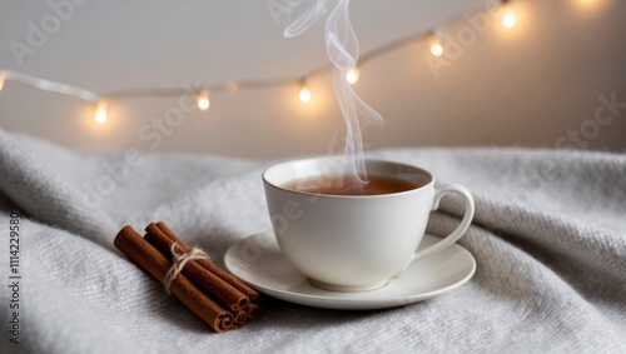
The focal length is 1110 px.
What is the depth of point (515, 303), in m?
0.641
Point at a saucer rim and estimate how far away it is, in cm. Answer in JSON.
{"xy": [347, 298], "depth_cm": 61.8}
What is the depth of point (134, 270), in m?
0.641
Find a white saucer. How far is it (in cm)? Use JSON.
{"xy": [297, 287], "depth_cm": 64.7}
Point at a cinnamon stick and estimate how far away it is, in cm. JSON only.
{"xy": [178, 283], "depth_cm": 63.2}
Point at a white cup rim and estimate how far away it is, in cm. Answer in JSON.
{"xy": [347, 197], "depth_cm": 60.8}
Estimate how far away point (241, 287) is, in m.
0.629
